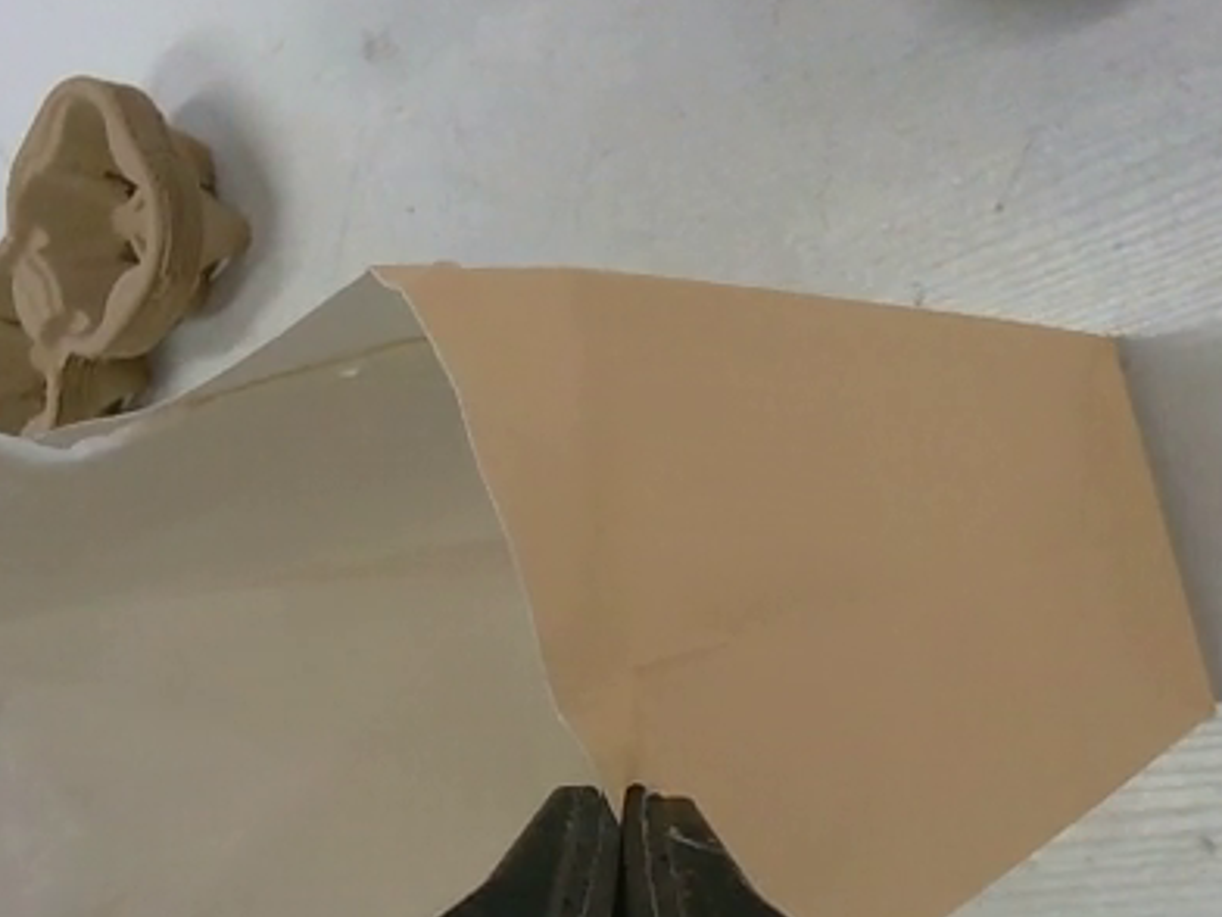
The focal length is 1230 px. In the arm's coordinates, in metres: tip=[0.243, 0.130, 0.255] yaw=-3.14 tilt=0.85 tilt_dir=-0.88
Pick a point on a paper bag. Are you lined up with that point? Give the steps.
Paper bag: at (219, 693)
Where the gripper would land if lowered vertically: (669, 703)
Gap right in the image: about -0.158 m
Gap up in the image: about -0.045 m
Image right, in the arm's axes = (cos(yaw), sin(yaw)) = (cos(-3.14), sin(-3.14)) = (-1.000, -0.002)
Image up, in the arm's axes = (-sin(yaw), cos(yaw)) = (0.002, -1.000)
Move = gap right * image right + gap up * image up = -0.158 * (-1.000, -0.002) + (-0.045) * (0.002, -1.000) = (0.158, 0.045) m
Target = tip + move = (0.243, 0.130) + (0.158, 0.045) = (0.401, 0.175) m
Distance to move = sqrt(0.158^2 + 0.045^2) = 0.164 m
Lined up (within 0.02 m)? 0.164 >= 0.02, so no
